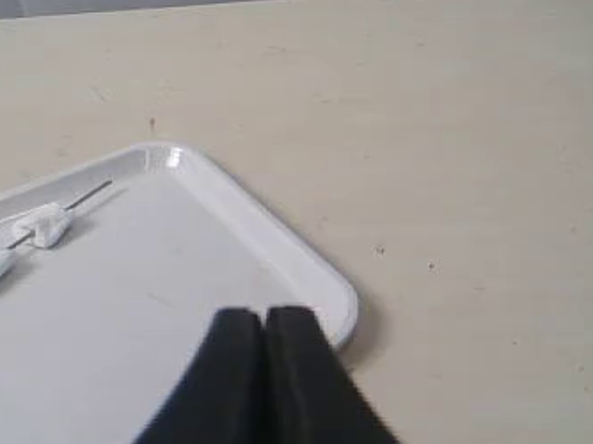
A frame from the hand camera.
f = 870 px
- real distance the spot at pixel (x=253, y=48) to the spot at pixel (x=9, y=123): 17.6 cm.
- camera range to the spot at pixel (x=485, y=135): 50.5 cm.
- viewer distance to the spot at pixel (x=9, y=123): 55.0 cm.
